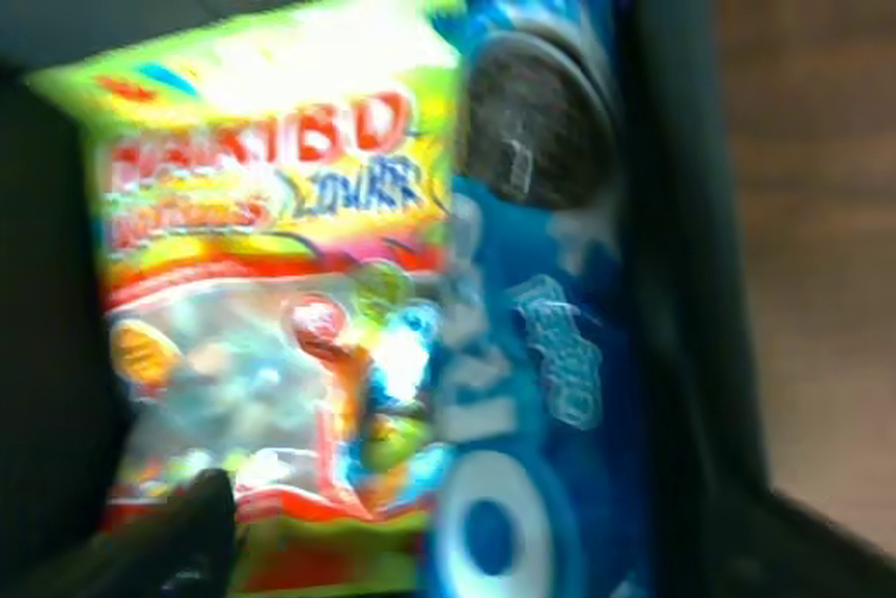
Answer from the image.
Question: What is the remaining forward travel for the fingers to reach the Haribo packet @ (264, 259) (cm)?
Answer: 8.4 centimeters more.

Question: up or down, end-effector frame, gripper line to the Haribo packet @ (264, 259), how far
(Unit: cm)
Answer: That's 1.5 centimeters up, gripper frame.

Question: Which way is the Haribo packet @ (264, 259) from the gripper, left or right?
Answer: That's left.

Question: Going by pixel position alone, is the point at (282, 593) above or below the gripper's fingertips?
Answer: The point at (282, 593) appears below the gripper's fingertips in the photo.

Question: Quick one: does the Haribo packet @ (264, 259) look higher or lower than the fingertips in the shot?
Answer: The Haribo packet @ (264, 259) is higher in the shot.

